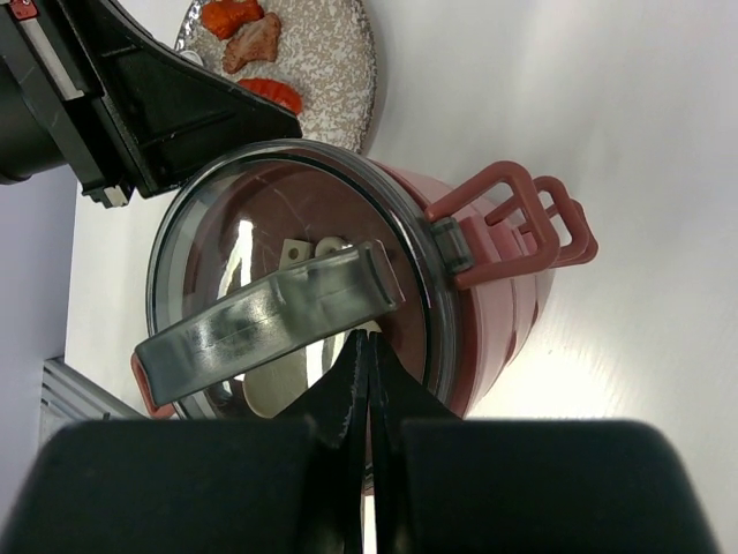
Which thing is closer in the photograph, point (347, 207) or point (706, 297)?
point (347, 207)

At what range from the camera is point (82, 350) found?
27.06 inches

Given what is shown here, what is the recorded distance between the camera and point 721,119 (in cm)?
29.9

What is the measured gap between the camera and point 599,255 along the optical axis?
341mm

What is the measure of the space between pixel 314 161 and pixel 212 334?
7.4 cm

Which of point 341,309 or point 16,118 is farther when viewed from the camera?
point 16,118

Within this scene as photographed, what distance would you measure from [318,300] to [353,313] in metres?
0.011

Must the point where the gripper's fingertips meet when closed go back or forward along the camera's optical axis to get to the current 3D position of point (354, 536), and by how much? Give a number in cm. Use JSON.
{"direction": "back", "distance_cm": 7.7}

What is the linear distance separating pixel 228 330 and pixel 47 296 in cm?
73.5

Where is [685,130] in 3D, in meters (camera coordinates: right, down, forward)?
(0.216, -0.104, 0.309)

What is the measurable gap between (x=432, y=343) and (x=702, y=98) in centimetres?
29.1

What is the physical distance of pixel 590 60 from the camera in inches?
13.06

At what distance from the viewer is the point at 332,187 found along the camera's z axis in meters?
0.180

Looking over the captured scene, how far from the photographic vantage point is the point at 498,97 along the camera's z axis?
0.365 meters

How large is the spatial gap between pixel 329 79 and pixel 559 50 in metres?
0.204

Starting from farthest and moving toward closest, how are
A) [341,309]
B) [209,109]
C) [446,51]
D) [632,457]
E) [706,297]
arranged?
1. [446,51]
2. [706,297]
3. [209,109]
4. [341,309]
5. [632,457]

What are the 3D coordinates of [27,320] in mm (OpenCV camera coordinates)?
(-539, 59, 694)

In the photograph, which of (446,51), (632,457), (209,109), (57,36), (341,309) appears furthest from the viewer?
(446,51)

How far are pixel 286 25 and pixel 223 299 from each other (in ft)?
1.309

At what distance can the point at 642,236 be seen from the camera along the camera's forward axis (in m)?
0.327

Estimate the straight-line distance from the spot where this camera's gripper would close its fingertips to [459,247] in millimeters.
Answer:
45

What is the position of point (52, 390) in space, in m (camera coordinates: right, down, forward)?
(-0.531, 0.180, 0.738)

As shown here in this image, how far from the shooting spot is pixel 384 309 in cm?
13.7

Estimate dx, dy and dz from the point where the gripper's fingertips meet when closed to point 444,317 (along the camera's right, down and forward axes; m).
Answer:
(0.026, -0.007, 0.004)

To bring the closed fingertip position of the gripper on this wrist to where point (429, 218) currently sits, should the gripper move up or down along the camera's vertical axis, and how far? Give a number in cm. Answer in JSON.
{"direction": "up", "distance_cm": 4.2}

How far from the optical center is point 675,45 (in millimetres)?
307

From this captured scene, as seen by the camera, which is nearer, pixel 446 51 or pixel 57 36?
pixel 57 36
